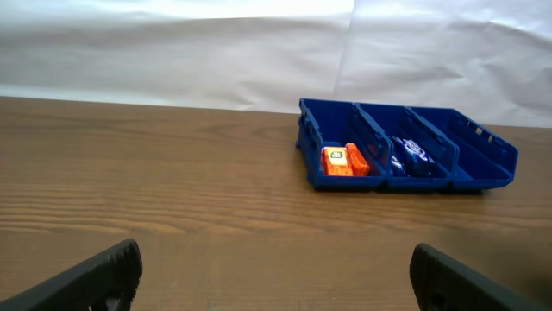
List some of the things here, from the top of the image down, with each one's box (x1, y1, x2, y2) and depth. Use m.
blue plastic bin: [297, 98, 389, 189], 0.504 m
blue plastic bin: [354, 103, 458, 190], 0.507 m
blue plastic bin: [412, 107, 518, 189], 0.436 m
blue snack package: [392, 136, 435, 177], 0.400 m
orange snack package: [346, 143, 370, 176], 0.396 m
orange snack package: [321, 147, 354, 176], 0.408 m
blue snack package: [391, 155, 407, 177], 0.412 m

